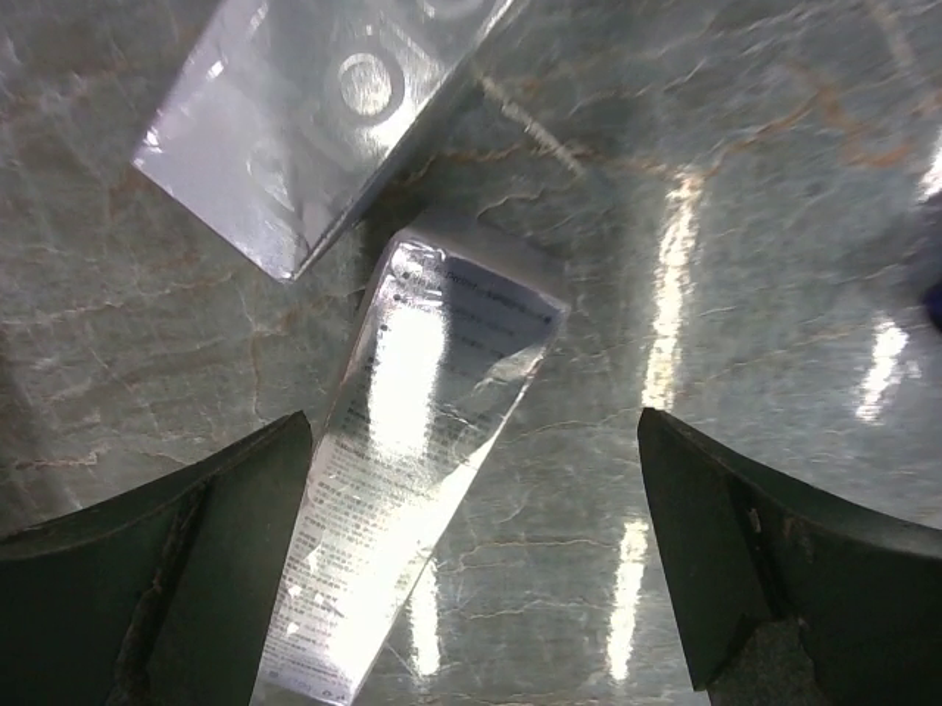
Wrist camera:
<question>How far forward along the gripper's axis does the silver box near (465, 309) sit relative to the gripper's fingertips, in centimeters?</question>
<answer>1.5 centimeters</answer>
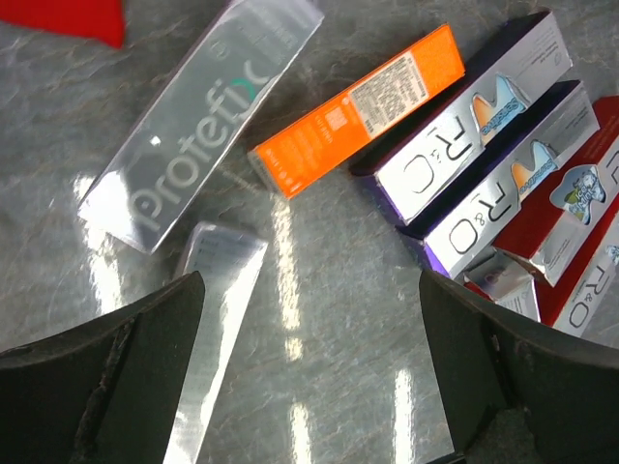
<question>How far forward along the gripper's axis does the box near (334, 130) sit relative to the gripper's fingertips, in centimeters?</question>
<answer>12.1 centimeters</answer>
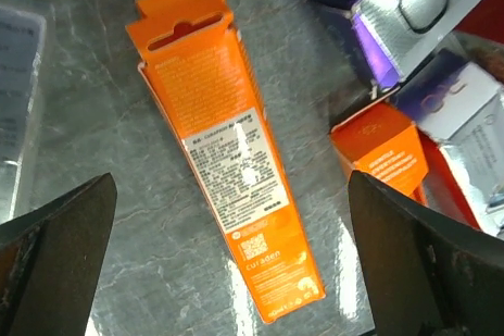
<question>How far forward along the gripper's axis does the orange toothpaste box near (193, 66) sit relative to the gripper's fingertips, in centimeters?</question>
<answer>4.4 centimeters</answer>
